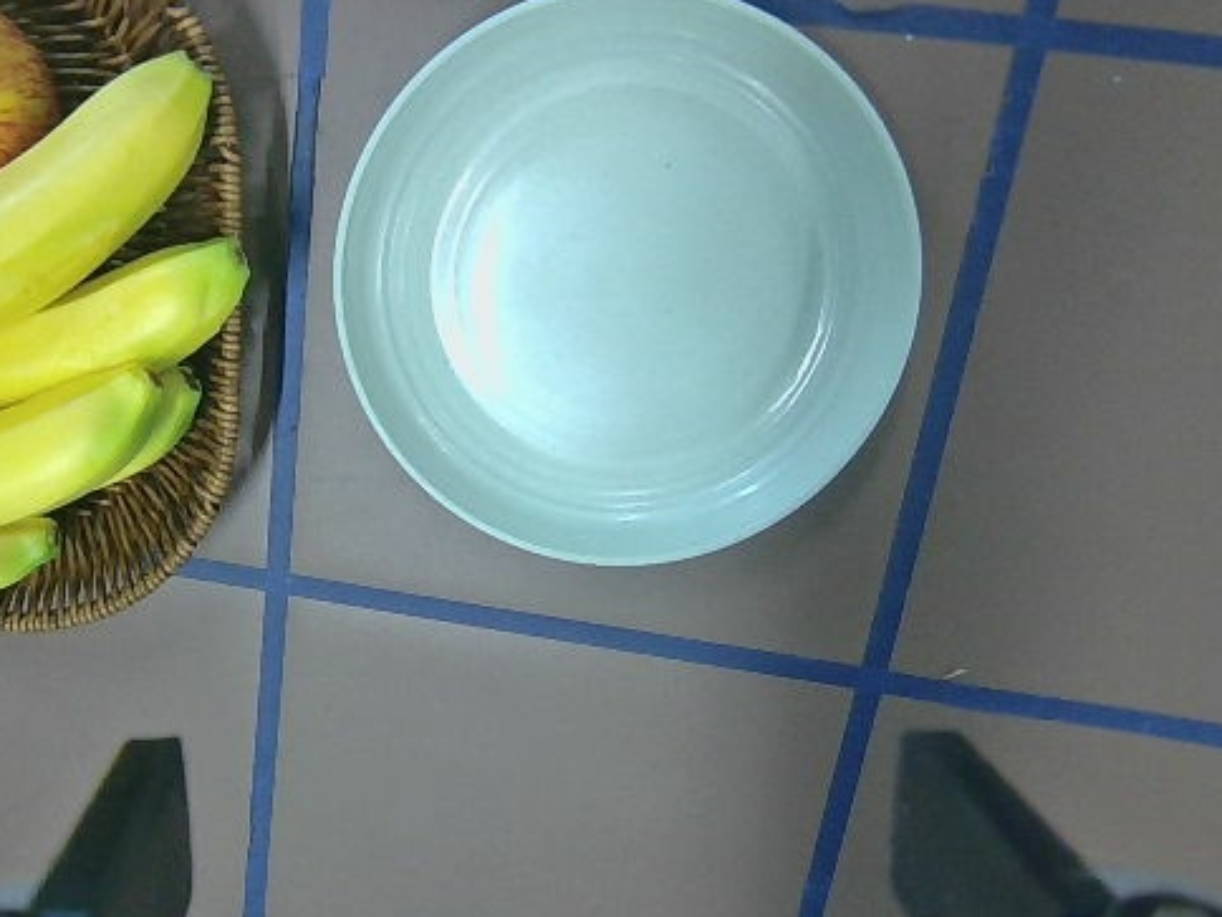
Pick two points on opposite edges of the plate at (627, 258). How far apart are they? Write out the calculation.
True size ≈ 19.6 cm
Edge pixels: (334, 274), (920, 274)
Size in pixels = 920 - 334 = 586 px
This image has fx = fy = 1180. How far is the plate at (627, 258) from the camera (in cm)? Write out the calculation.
Distance = focal length × true size / size in pixels = 1180 × 19.6 / 586 = 39.5 cm
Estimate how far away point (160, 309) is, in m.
0.385
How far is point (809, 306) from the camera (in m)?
0.405
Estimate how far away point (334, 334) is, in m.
0.446
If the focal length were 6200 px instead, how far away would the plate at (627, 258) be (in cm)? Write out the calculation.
Distance = focal length × true size / size in pixels = 6200 × 19.6 / 586 = 207.4 cm
